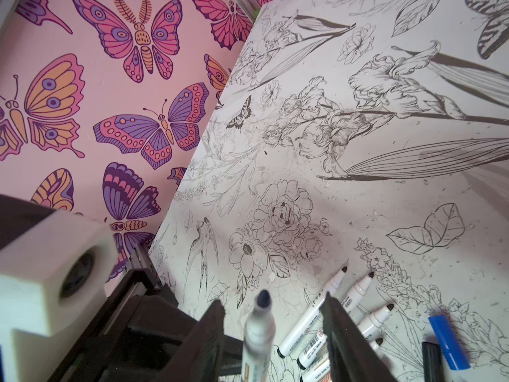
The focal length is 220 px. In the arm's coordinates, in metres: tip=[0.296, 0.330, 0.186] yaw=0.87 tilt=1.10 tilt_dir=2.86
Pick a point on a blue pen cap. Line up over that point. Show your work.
Blue pen cap: pixel (455, 356)
Going straight down, the gripper lands at: (270, 311)
Offset right in the image ≈ 0.050 m
Offset up in the image ≈ -0.030 m
Image right, in the arm's axes = (cos(yaw), sin(yaw)) = (cos(0.87), sin(0.87)) = (0.645, 0.764)
Image up, in the arm's axes = (-sin(yaw), cos(yaw)) = (-0.764, 0.645)
Move = offset right · image right + offset up · image up = 0.050 · (0.645, 0.764) + (-0.030) · (-0.764, 0.645) = (0.055, 0.019) m
Target = tip + move = (0.296, 0.330) + (0.055, 0.019) = (0.351, 0.349) m
Distance to move = √(0.055² + 0.019²) = 0.058 m
Lined up before the move (within 0.02 m)? 0.058 ≥ 0.02, so no
